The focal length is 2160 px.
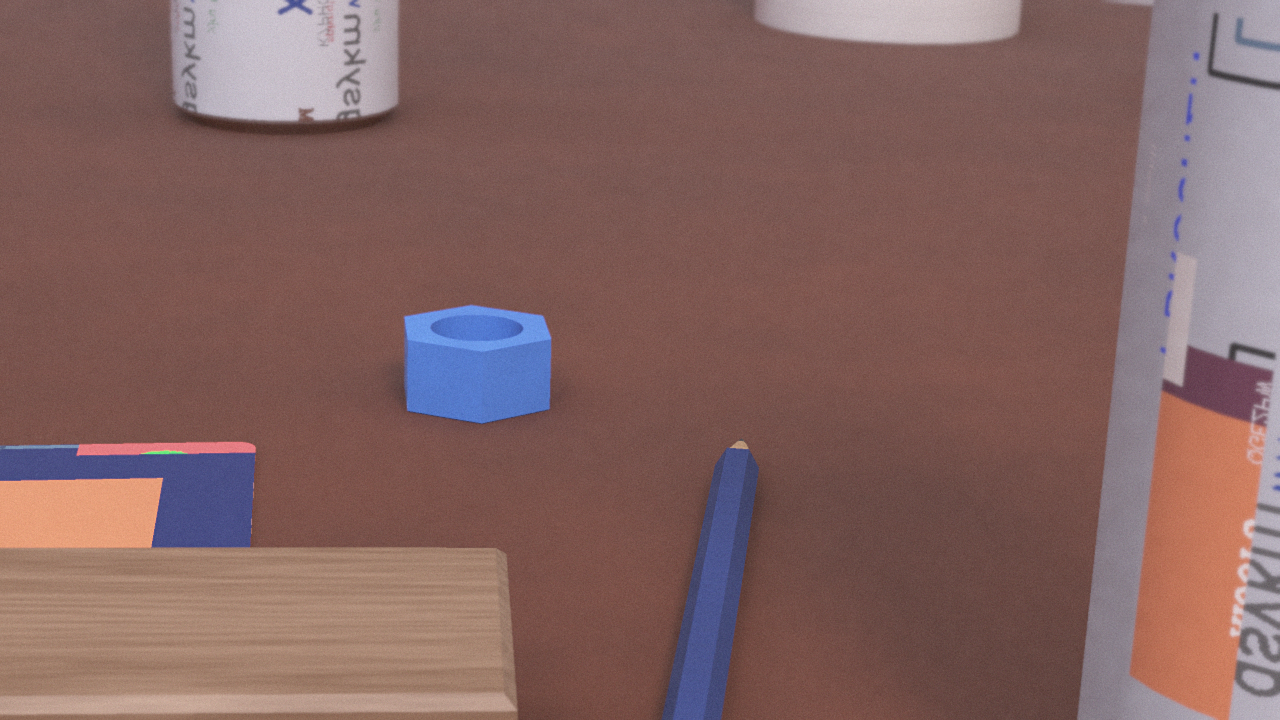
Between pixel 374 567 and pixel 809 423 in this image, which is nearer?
pixel 374 567

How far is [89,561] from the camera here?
0.262 m

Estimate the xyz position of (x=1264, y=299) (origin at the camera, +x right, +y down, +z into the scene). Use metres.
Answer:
(0.059, -0.006, 0.205)

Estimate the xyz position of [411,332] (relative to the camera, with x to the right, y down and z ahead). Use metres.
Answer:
(-0.041, -0.005, 0.389)

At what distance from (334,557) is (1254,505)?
113 mm

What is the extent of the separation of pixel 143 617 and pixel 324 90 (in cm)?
38.4

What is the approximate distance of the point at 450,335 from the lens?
1.314 ft

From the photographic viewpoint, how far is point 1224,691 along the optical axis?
216mm

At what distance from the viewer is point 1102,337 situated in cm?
45.1

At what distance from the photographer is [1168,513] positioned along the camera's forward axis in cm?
21.8

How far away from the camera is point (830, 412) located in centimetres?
39.7

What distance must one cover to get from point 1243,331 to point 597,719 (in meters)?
0.105

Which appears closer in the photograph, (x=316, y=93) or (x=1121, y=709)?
(x=1121, y=709)

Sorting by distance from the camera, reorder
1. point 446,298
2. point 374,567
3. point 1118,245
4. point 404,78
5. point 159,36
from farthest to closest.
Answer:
point 159,36 → point 404,78 → point 1118,245 → point 446,298 → point 374,567

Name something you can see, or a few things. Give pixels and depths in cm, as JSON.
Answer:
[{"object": "nut", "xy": [476, 364], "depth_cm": 38.0}]

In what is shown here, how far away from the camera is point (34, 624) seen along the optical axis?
244mm

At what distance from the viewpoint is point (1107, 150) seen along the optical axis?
2.103 feet

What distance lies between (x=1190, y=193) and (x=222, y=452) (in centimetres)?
19.9
